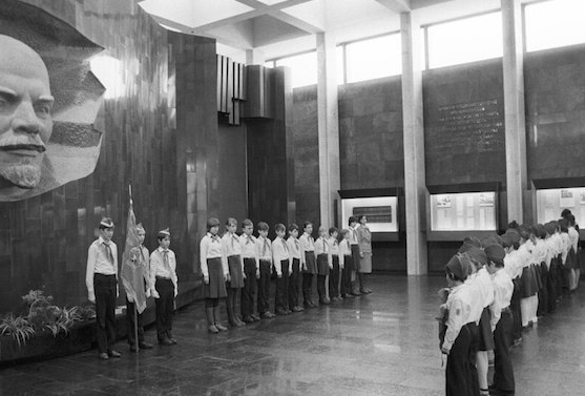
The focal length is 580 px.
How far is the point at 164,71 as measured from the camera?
12455 millimetres

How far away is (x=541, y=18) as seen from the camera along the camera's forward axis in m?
16.5

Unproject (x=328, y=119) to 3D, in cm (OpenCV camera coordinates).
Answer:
(119, -262, 1944)

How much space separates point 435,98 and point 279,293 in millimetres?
9606

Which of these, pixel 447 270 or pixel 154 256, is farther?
pixel 154 256

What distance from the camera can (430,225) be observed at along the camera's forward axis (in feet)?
56.9

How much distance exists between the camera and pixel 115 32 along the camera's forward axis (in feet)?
32.8

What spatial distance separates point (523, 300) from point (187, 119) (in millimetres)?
8418

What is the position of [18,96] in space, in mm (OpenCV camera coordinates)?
(-3687, -1370, 7796)

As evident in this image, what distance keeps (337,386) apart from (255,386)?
2.80 feet

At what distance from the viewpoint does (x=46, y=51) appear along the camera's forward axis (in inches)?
329

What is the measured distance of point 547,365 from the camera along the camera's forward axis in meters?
6.69

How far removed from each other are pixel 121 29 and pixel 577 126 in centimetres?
1194

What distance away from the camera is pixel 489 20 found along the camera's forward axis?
1742cm

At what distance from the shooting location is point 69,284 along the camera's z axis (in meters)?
8.70

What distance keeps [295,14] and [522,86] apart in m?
7.08

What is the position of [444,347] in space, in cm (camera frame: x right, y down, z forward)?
(130, 127, 498)

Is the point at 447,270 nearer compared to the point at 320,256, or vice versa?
the point at 447,270

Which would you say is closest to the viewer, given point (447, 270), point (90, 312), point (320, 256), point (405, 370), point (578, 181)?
point (447, 270)

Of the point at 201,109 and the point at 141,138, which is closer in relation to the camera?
the point at 141,138

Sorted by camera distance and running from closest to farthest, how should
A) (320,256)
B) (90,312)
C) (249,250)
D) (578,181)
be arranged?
(90,312)
(249,250)
(320,256)
(578,181)

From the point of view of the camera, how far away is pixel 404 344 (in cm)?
796

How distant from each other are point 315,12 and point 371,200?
6368 mm
